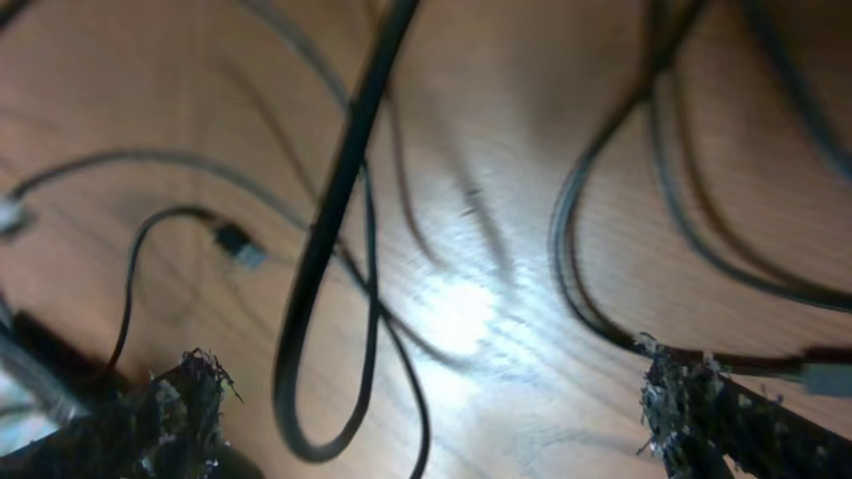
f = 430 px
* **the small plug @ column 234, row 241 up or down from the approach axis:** down
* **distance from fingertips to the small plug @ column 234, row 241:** 207 millimeters
